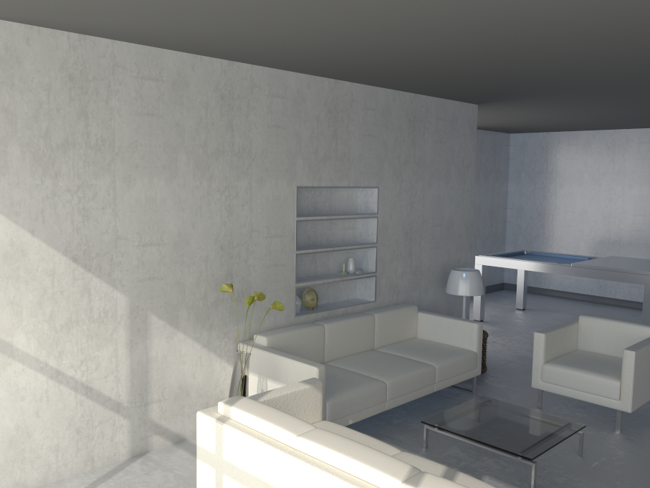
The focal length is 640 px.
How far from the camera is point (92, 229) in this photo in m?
3.65

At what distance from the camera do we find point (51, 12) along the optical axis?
3.05 meters

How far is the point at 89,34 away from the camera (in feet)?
11.6

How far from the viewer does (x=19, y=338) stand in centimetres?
342

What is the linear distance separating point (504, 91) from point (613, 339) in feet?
7.26

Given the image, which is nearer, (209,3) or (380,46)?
(209,3)

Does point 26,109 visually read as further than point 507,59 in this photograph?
No

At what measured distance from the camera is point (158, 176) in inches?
154

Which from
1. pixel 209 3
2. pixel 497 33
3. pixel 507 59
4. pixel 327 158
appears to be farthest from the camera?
pixel 327 158

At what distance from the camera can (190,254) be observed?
4.12 metres

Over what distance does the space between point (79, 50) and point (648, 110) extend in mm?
5598

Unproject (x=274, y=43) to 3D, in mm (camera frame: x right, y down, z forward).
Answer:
(-287, -1149, 3636)

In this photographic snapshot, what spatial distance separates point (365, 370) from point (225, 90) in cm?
216

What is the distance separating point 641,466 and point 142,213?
344 cm

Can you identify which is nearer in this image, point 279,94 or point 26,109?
point 26,109

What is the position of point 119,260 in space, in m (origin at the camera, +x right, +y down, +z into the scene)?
(-1.22, 0.10, 3.78)

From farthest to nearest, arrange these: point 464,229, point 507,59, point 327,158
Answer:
1. point 464,229
2. point 327,158
3. point 507,59

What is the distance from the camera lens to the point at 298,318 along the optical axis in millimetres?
4850

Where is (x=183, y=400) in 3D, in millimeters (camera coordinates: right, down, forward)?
(-924, 1023, 4185)

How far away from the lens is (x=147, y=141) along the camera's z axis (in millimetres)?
3845

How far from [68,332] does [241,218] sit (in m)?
1.35

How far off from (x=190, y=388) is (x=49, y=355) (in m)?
0.98

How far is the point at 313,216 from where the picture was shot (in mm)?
4862
